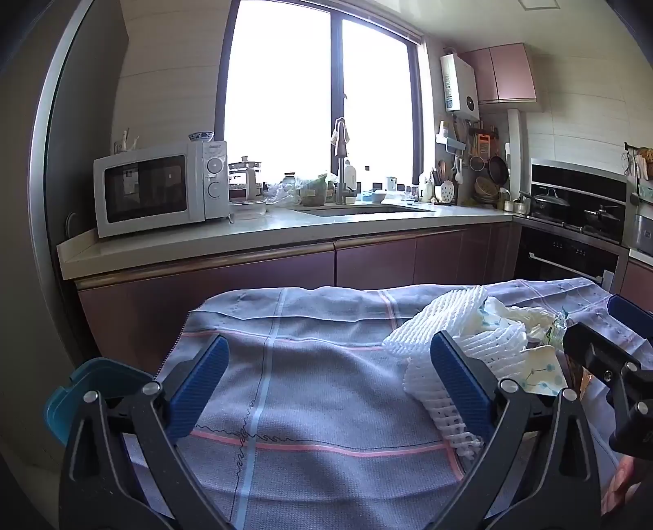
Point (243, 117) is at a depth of 106 centimeters.
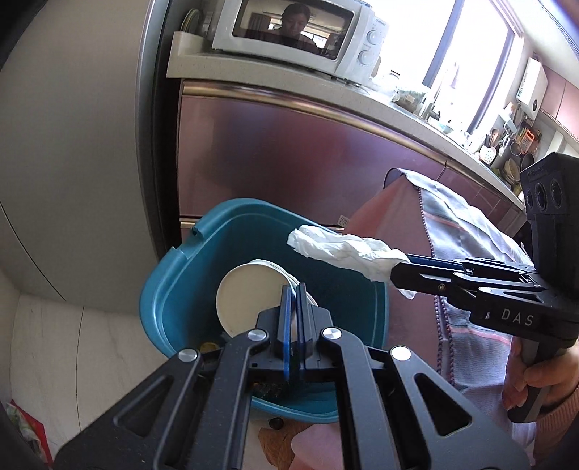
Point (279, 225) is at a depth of 25 centimeters.
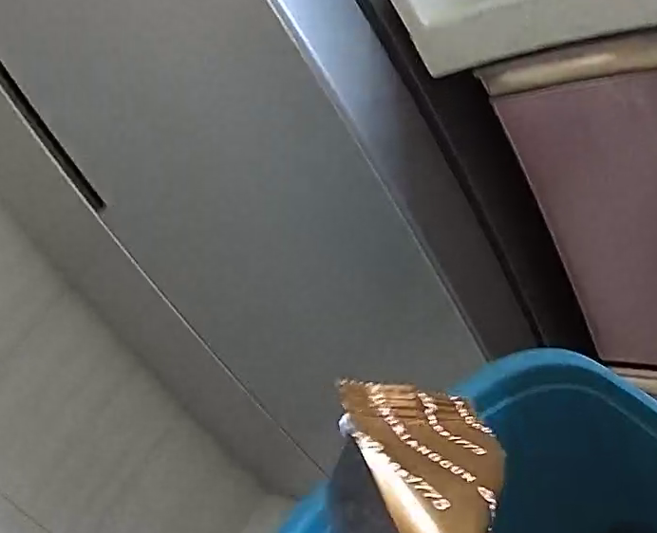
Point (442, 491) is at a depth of 12 centimeters.
